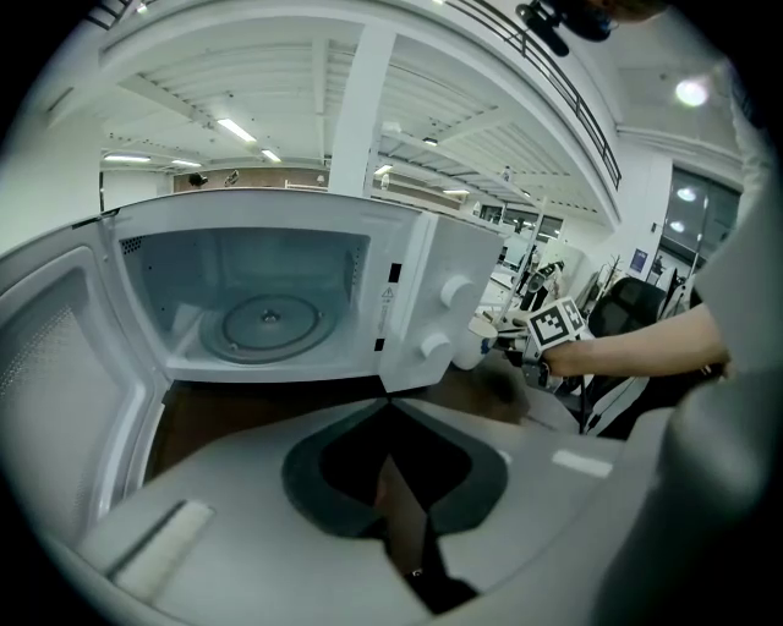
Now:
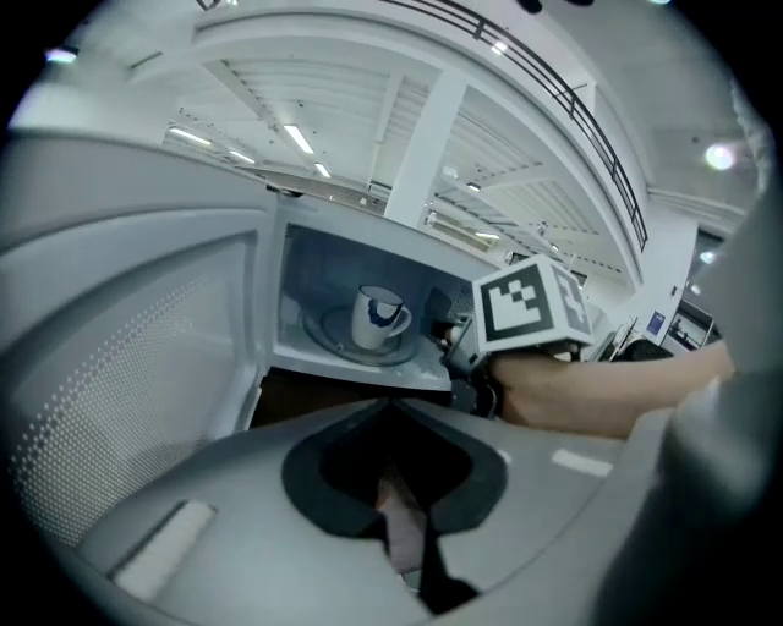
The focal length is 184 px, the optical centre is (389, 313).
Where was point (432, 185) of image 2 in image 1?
[373, 145]
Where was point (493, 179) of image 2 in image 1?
[450, 130]
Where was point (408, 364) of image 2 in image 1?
[315, 352]
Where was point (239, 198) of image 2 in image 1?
moved
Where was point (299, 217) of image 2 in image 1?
[127, 231]
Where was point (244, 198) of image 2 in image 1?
moved
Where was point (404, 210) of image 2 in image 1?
[346, 177]
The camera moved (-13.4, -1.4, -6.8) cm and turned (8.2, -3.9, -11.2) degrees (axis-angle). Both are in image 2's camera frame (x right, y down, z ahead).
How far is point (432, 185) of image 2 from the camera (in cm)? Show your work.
In image 1: (373, 145)
Lens distortion: too large to triangulate
Depth ≈ 106.3 cm
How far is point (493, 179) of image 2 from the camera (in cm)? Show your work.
In image 1: (450, 130)
Lens distortion: too large to triangulate
Depth ≈ 224.1 cm
